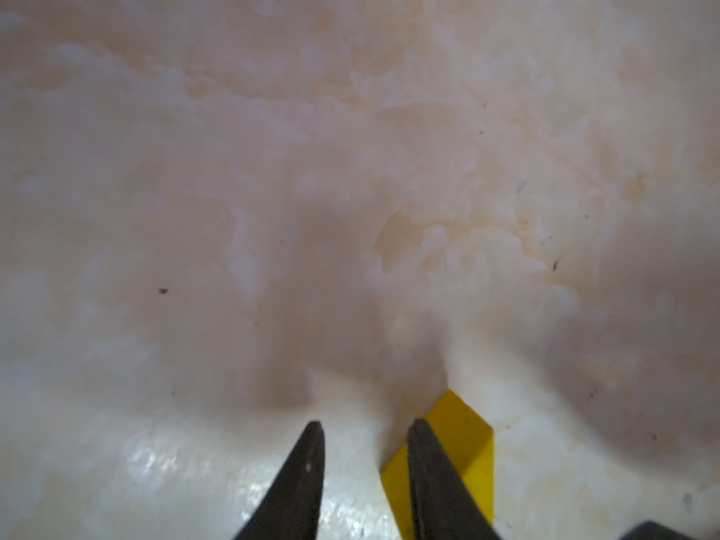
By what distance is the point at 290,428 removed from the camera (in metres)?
0.107

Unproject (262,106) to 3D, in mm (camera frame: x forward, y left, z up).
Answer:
(98, 32, 50)

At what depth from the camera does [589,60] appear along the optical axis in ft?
0.404

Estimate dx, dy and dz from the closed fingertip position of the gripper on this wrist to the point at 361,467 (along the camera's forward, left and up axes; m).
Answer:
(0.018, 0.001, -0.019)

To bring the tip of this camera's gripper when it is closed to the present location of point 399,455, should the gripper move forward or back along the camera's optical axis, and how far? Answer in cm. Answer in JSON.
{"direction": "forward", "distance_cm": 1.9}

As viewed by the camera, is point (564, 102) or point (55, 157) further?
point (564, 102)

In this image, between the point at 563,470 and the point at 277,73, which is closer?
the point at 277,73

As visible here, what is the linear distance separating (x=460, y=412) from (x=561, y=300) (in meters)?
0.064

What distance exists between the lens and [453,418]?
10.9 centimetres

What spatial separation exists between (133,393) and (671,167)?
23.1 cm

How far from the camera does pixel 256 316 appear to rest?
10.2 centimetres

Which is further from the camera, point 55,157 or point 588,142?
point 588,142

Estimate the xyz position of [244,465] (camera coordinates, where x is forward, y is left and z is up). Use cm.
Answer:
(10.5, 3.9, -6.2)

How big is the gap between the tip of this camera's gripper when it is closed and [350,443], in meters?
0.020

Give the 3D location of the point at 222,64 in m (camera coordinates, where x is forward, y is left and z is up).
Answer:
(0.095, 0.043, 0.060)

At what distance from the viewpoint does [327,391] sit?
109 millimetres

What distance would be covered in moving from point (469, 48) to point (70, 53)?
12.7 centimetres

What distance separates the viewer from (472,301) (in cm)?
11.9

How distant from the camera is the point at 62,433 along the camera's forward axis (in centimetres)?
9.3

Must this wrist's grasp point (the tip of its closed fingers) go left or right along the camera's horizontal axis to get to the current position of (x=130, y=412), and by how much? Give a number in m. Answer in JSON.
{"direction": "left", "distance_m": 0.073}

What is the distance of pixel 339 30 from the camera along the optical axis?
0.102 metres

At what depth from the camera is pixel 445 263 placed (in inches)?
4.55

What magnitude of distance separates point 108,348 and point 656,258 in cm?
22.0

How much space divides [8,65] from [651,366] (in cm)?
25.9

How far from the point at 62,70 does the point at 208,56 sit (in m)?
0.039
